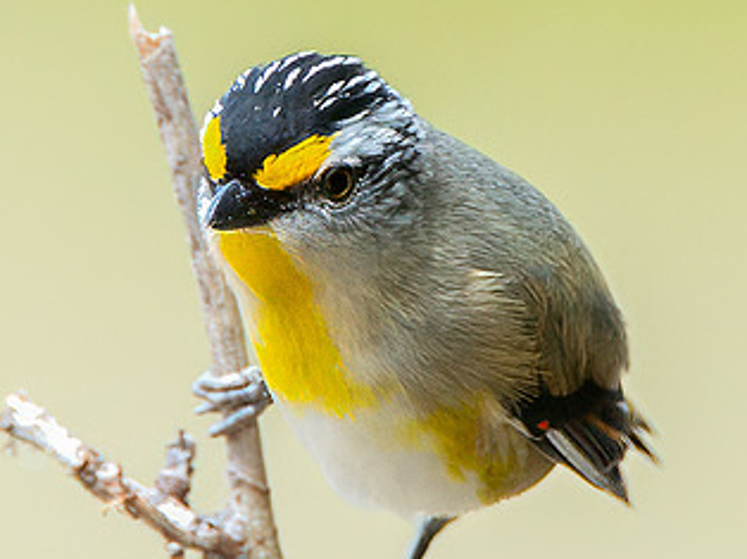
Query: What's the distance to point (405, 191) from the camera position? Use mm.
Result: I'd say 270 mm.
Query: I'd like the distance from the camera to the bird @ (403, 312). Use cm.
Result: The bird @ (403, 312) sits about 27.2 cm away.
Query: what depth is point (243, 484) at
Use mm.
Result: Approximately 279 mm.
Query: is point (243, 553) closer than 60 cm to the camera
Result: Yes.
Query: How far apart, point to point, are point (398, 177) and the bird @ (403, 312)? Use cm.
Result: I'd say 1.6 cm.
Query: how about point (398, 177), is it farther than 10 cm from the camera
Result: Yes.
